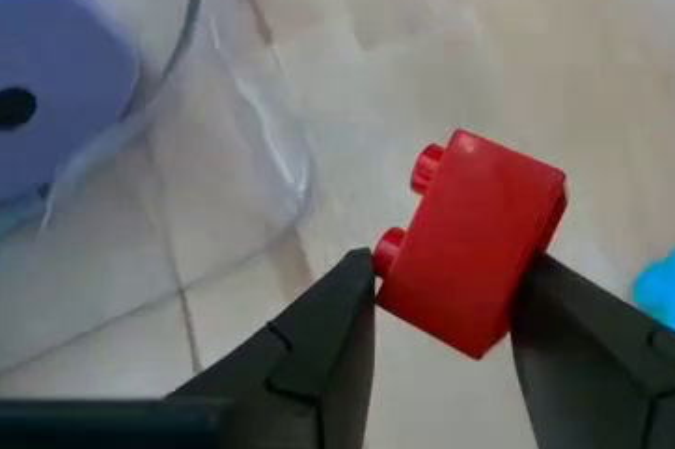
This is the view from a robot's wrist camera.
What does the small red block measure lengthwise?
0.032 metres
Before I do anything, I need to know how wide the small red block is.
0.019 metres
